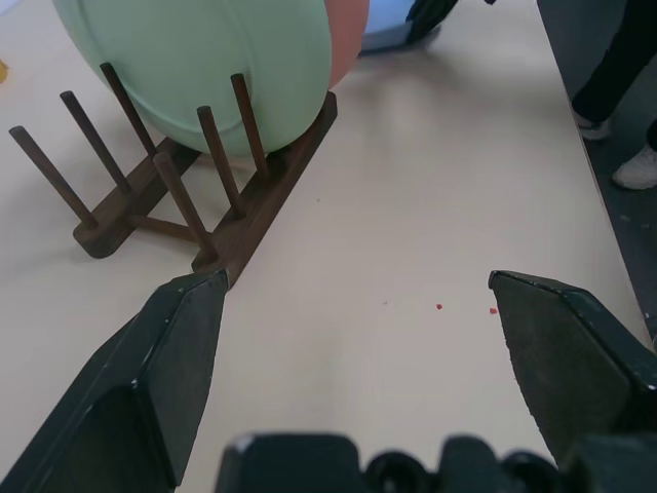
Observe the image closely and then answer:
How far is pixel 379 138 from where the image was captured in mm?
317

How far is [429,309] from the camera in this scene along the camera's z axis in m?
0.218

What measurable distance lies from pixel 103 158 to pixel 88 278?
0.255ft

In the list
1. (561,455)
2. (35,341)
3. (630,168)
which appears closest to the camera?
(561,455)

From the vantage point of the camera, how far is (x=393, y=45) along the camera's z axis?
40.7cm

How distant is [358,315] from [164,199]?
17.3cm

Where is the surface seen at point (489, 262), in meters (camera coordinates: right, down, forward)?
(0.093, 0.007, 0.233)

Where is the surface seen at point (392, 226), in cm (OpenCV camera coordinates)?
(4.1, -1.5, 25.8)

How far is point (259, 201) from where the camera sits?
259 mm

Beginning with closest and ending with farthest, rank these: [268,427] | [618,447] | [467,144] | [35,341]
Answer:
[618,447] → [268,427] → [35,341] → [467,144]

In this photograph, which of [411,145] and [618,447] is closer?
[618,447]

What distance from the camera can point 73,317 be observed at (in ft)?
0.780

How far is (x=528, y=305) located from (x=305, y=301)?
15.3 centimetres

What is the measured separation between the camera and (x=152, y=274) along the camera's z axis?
0.254 metres

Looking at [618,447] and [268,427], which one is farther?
[268,427]

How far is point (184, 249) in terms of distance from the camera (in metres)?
0.265

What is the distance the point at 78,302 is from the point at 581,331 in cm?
26.3

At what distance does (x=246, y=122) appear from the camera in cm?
23.7

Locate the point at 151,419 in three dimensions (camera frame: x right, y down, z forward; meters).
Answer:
(-0.027, 0.026, 0.062)

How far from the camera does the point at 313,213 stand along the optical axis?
273mm

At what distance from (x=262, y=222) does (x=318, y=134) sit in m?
0.098

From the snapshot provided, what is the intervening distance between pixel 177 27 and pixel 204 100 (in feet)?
0.137

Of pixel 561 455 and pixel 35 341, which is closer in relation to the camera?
pixel 561 455
